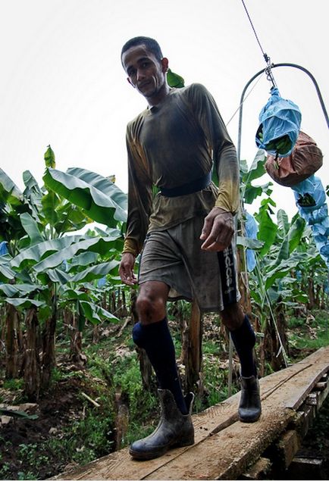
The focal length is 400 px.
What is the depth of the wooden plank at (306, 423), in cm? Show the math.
Endpoints: (314, 406), (302, 436)
Real size ~ 22.2 cm
Apparent size = sqrt((314 - 302)**2 + (436 - 406)**2) = 32 px
Depth = focal length * real size / apparent size = 400 * 22.2 / 32 = 277.5 cm
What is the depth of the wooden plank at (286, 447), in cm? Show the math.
Endpoints: (297, 431), (276, 465)
Real size ~ 22.0 cm
Apparent size = sqrt((297 - 276)**2 + (465 - 431)**2) = 40 px
Depth = focal length * real size / apparent size = 400 * 22.0 / 40 = 220.0 cm
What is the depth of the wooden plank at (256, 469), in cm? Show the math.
Endpoints: (244, 479), (267, 458)
Real size ~ 14.4 cm
Apparent size = sqrt((267 - 244)**2 + (479 - 458)**2) = 31 px
Depth = focal length * real size / apparent size = 400 * 14.4 / 31 = 185.8 cm
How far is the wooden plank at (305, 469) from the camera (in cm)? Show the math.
Endpoints: (288, 468), (328, 468)
Real size ~ 25.5 cm
Apparent size = 328 - 288 = 40 px
Depth = focal length * real size / apparent size = 400 * 25.5 / 40 = 255.0 cm
